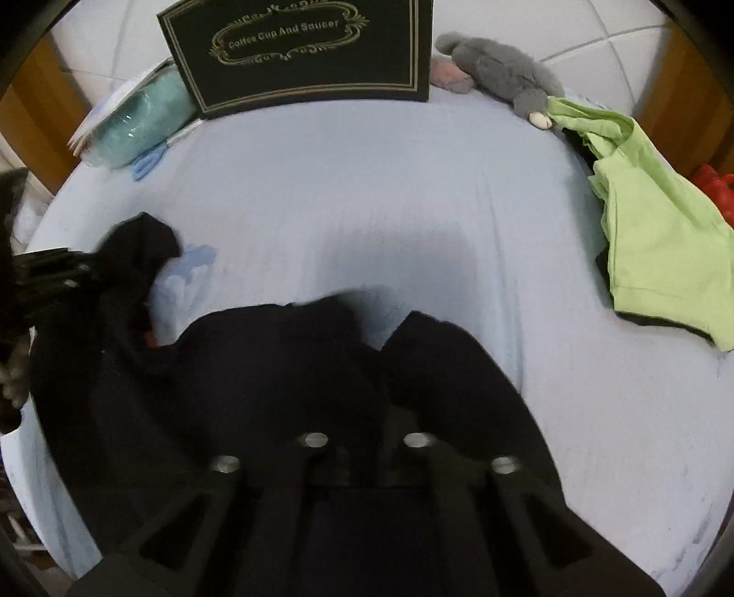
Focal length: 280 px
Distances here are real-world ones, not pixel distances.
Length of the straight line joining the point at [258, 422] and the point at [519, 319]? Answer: 0.150m
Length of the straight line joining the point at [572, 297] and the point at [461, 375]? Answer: 0.097m
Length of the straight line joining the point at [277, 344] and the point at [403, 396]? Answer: 0.070m
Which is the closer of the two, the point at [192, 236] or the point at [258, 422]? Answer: the point at [258, 422]
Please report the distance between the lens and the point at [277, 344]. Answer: 0.144m
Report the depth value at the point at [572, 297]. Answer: 0.143m
